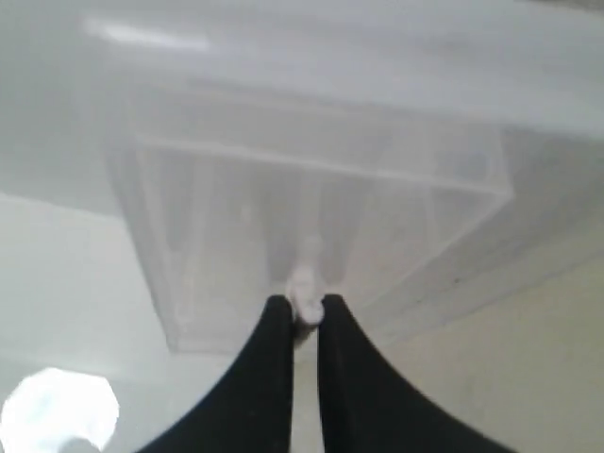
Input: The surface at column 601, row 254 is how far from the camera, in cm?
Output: 23.0
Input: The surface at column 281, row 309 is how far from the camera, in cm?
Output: 10.7
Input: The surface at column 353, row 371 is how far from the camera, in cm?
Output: 8.2
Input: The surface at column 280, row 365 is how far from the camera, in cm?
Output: 8.4
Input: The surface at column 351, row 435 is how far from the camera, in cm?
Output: 6.4
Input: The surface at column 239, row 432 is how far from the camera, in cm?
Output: 6.2
